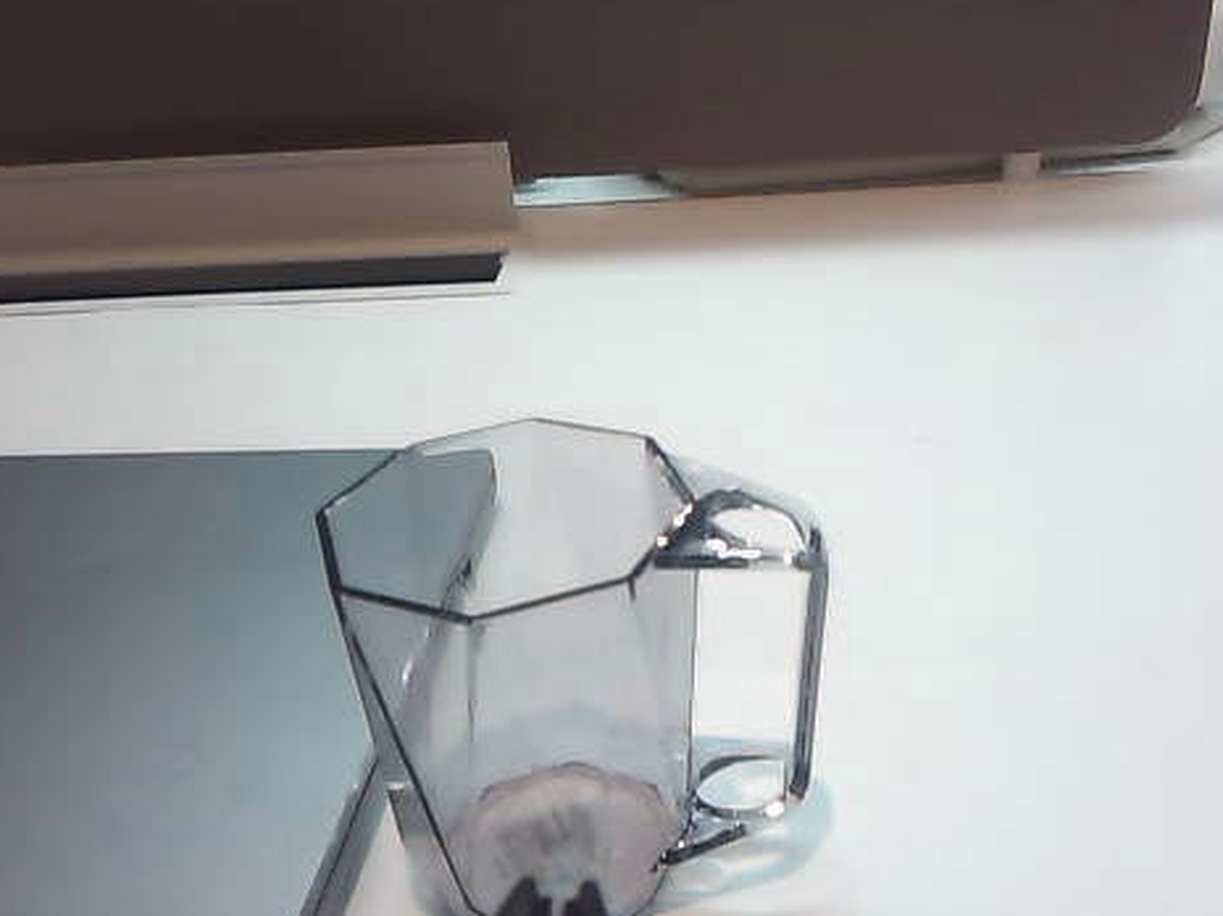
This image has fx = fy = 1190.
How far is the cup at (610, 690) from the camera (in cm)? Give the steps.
Physical size: about 11.3 cm
Endpoints: (539, 423), (661, 880)
Apparent size = sqrt((661 - 539)^2 + (880 - 423)^2) = 473 px
Distance = focal length * physical size / apparent size = 1190 * 11.3 / 473 = 28.4 cm
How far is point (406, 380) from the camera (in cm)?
56.7
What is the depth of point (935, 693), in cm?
35.1
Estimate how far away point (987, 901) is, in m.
0.286
